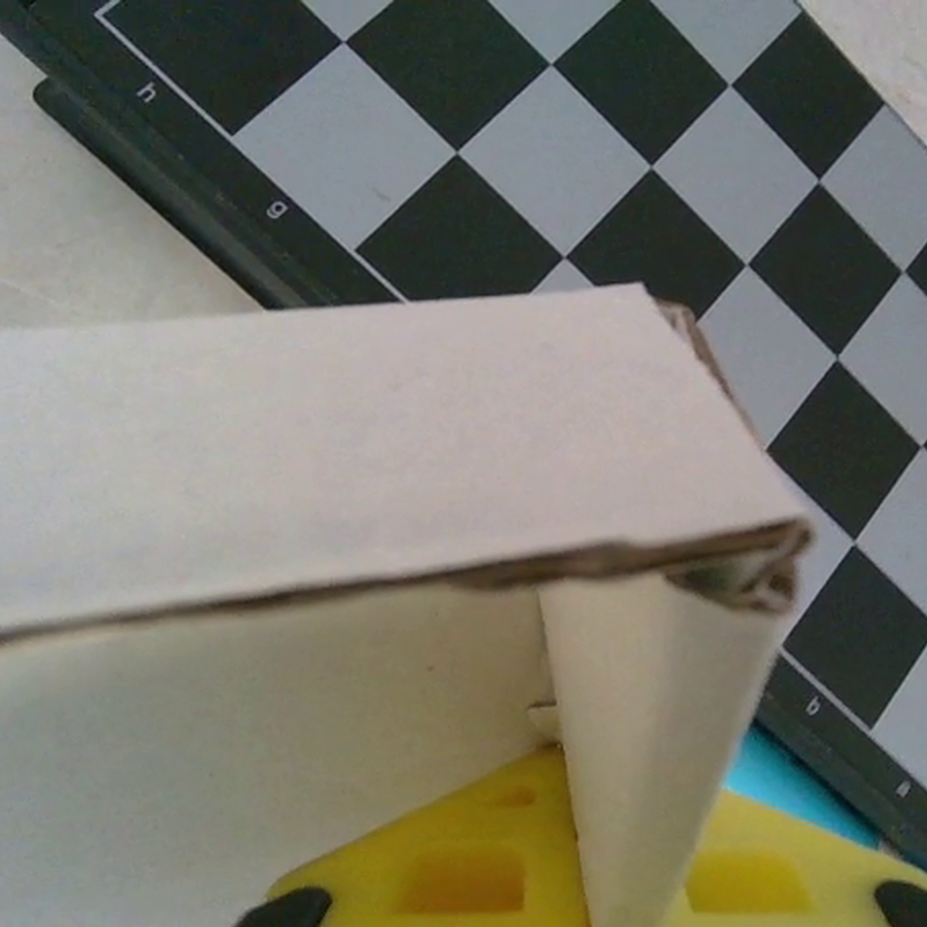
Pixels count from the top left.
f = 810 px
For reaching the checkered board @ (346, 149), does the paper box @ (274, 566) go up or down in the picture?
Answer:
Up.
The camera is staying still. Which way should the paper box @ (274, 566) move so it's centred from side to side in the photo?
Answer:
Right.
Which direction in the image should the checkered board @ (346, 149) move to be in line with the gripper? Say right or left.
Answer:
Right.
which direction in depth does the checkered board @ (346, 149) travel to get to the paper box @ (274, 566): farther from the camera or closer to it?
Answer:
Closer.
